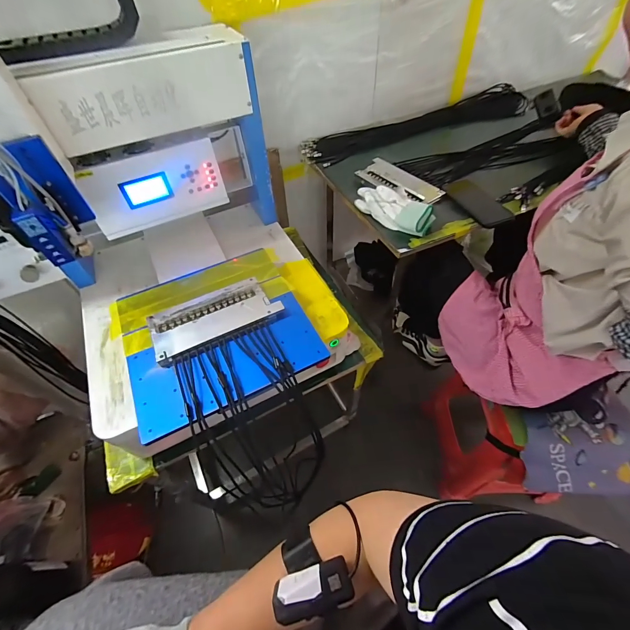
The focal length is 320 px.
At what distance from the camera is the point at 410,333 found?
3.154ft

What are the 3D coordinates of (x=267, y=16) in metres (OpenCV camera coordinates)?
(-0.101, -0.638, 0.681)

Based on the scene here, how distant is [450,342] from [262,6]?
816 mm

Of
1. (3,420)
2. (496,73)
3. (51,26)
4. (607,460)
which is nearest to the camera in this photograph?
(51,26)

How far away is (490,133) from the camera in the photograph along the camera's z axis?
3.396ft

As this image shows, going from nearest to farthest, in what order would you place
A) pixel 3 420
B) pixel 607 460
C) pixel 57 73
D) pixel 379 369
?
pixel 57 73
pixel 607 460
pixel 3 420
pixel 379 369

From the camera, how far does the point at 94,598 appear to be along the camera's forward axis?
0.36m

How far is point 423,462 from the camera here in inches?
61.34

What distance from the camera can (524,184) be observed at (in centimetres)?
72.0

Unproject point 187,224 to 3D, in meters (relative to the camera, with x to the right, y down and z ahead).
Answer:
(-0.310, -0.219, 0.775)

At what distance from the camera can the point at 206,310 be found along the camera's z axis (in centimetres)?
56.5

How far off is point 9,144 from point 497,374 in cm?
86.2

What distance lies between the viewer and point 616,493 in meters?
0.68

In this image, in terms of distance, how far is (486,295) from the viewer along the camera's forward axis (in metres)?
0.68

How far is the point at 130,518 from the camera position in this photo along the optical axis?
1002mm

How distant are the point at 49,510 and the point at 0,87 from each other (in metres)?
0.84

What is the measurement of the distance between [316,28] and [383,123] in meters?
0.32

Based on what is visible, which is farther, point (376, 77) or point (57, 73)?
point (376, 77)

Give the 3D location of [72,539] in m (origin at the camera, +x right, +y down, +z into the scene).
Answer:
(-0.584, 0.541, 0.768)

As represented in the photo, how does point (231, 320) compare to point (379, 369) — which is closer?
point (231, 320)

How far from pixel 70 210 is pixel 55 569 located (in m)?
0.71

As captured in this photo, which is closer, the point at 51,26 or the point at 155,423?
the point at 155,423

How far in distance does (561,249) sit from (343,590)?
54.9 cm
